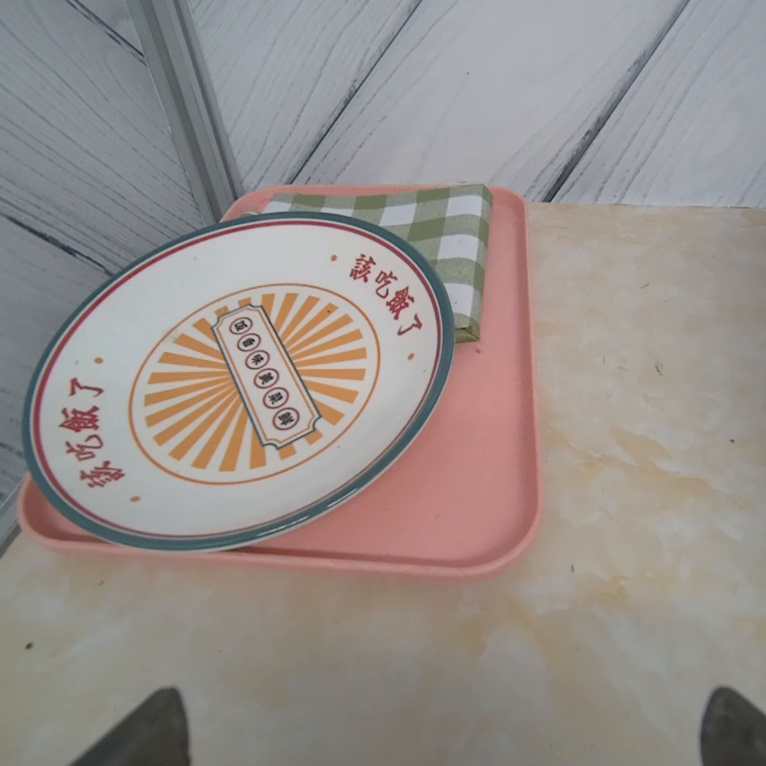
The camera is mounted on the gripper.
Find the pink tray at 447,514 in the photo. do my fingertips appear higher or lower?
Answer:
Lower.
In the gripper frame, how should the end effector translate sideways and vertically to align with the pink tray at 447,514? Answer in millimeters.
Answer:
Right 10 millimeters, then down 46 millimeters.
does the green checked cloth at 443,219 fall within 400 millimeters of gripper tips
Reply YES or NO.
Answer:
YES.
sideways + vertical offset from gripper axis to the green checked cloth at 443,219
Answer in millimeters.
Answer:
Right 13 millimeters, then up 36 millimeters.
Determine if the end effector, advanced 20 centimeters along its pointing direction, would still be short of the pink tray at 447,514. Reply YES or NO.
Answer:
NO.
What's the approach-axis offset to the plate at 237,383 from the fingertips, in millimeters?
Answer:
170 millimeters.
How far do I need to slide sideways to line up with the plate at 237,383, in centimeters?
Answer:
Left 9.2 centimeters.
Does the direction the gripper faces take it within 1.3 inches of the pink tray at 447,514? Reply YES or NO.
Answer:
NO.
